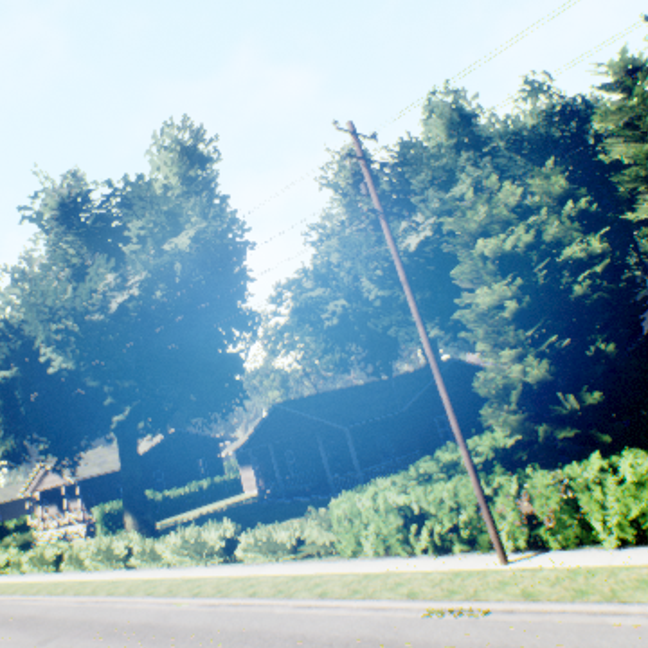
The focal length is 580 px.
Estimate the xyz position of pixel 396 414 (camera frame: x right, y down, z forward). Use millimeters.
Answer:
(4083, 5231, 36999)

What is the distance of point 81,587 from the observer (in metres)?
24.8

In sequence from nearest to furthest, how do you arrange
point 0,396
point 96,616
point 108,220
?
point 96,616, point 0,396, point 108,220

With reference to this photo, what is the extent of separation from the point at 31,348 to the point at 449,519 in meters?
25.1

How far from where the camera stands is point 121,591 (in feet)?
72.5

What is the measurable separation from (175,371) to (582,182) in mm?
54925

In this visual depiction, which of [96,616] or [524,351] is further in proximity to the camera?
[524,351]

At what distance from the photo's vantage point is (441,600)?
13415mm

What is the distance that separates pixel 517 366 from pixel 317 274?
2694 centimetres

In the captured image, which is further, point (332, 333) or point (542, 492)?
point (332, 333)

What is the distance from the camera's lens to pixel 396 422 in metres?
37.1

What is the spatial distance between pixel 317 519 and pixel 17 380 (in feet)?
65.4

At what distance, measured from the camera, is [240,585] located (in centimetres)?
1868

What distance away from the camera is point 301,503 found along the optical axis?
35.6 metres

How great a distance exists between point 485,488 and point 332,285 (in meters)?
34.3

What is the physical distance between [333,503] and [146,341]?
13.2 meters

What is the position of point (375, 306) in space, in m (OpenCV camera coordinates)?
(4.11, -1.75, 51.51)

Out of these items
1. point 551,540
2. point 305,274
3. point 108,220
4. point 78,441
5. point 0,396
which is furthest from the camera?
point 305,274

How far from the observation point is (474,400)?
40611 millimetres

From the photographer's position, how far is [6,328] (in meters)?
31.5

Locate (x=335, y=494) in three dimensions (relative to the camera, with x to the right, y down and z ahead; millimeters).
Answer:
(342, 9223, 34196)

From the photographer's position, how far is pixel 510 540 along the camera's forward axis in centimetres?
1558

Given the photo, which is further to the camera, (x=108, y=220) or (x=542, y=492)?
(x=108, y=220)
